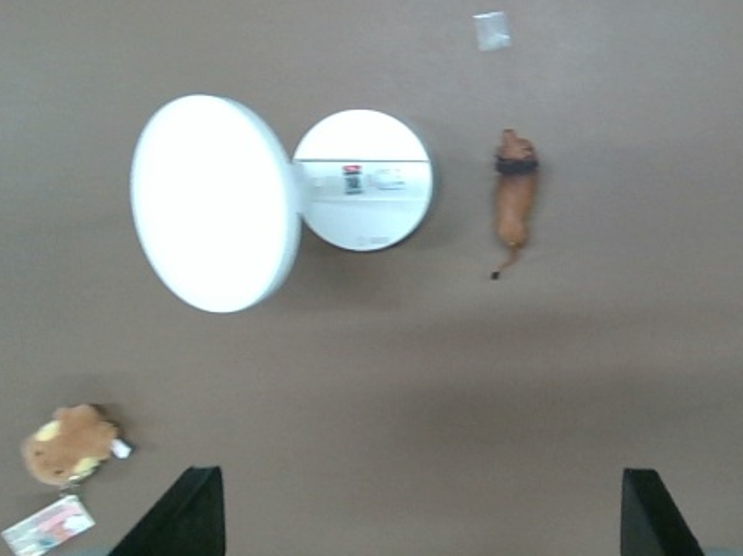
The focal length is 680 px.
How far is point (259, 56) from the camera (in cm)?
58.7
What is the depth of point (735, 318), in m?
0.578
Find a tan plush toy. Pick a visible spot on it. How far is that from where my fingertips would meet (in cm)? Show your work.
Where the fingertips would meet: at (425, 484), depth ≈ 16.4 cm
Tan plush toy: at (65, 452), depth ≈ 61.2 cm
Forward = object depth − fingertip depth = 61.2 − 16.4 = 44.8 cm
Right of the fingertips ≈ -35.7 cm
Down from the fingertips ≈ 14.2 cm
Distance = √(forward² + right² + down²) = √(44.8² + (-35.7)² + 14.2²) = 59.0 cm
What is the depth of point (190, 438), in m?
0.633
